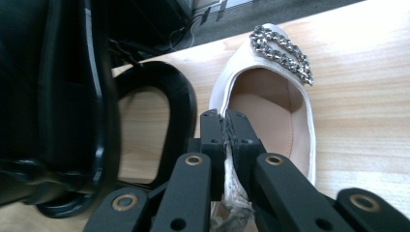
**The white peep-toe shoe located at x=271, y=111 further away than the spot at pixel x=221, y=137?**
yes

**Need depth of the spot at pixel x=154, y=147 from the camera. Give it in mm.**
296mm or so.

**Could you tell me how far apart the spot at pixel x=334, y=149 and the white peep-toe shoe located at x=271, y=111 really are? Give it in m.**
Around 0.068m.

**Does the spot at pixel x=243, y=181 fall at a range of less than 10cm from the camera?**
yes

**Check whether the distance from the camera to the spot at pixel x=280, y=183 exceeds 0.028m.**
yes

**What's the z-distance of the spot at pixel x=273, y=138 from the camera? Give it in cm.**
Estimated at 17.4cm.

